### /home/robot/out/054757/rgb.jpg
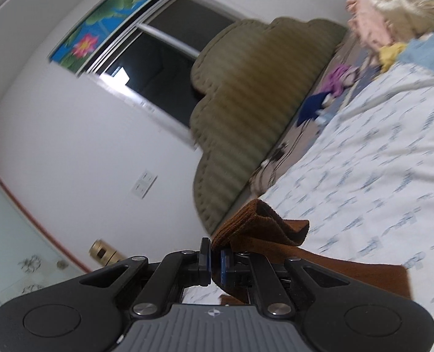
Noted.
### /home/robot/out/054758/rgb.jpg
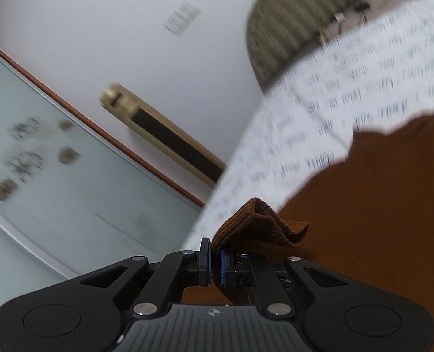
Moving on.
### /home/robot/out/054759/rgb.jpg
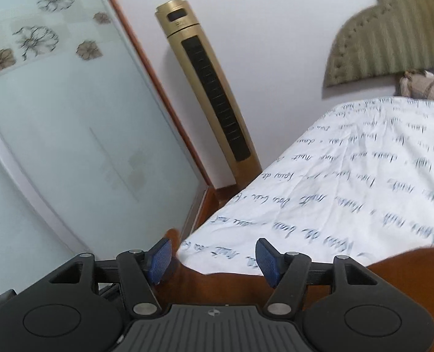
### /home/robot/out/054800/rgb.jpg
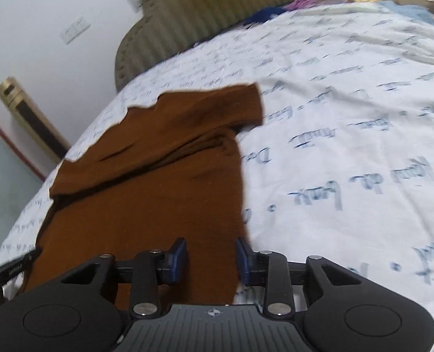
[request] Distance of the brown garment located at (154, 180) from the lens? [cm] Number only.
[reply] 26
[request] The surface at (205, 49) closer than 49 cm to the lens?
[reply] no
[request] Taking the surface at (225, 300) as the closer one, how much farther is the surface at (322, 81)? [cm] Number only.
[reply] 13
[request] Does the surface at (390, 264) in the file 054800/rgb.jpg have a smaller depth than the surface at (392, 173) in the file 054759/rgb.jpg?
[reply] yes
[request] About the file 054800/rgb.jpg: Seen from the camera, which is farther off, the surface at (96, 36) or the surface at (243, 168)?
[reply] surface at (96, 36)
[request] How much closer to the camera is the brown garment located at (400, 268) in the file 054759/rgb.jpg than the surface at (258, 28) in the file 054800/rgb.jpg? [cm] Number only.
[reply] 41
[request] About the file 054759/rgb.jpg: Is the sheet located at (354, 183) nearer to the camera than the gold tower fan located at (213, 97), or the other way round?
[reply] sheet
